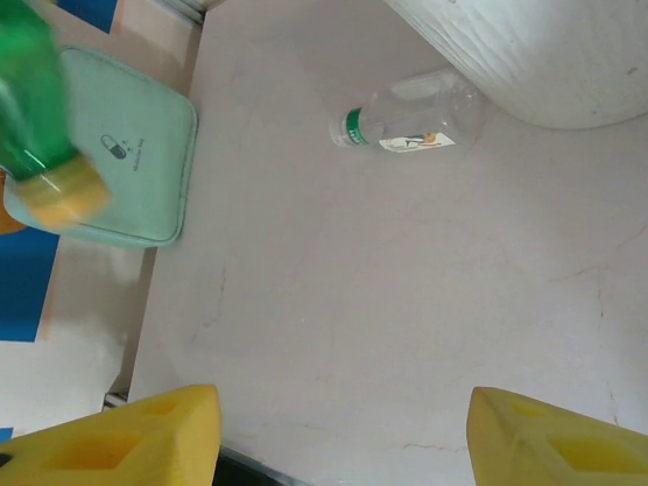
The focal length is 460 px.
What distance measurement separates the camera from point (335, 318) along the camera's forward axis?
1.608ft

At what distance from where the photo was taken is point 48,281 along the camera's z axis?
71.4 centimetres

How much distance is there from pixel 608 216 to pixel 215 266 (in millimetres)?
492

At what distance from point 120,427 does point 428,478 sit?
375 mm

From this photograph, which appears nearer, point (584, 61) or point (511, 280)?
point (584, 61)

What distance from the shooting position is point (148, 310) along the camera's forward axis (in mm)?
750

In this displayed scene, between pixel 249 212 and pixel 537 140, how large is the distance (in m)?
0.38

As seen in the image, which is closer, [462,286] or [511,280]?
[511,280]

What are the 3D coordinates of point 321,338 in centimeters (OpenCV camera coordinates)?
(-0.3, 10.3, 49.6)

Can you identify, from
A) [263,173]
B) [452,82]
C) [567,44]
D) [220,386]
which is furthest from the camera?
[263,173]

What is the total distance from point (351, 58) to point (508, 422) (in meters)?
0.55

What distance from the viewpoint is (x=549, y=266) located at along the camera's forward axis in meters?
0.36

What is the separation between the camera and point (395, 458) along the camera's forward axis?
408mm

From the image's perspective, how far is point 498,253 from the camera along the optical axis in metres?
0.39

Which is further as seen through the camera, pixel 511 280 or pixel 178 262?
pixel 178 262

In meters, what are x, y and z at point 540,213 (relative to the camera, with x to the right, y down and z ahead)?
(0.178, -0.024, 0.370)

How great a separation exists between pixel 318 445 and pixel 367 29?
1.576 feet

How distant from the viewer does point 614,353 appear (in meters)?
0.32

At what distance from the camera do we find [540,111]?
1.142 feet

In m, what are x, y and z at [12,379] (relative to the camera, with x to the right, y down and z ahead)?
(-0.456, 0.200, 0.677)

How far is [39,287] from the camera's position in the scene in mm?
704

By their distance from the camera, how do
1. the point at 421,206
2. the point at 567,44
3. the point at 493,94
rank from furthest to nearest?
the point at 421,206 > the point at 493,94 > the point at 567,44

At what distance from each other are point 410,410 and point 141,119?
565mm
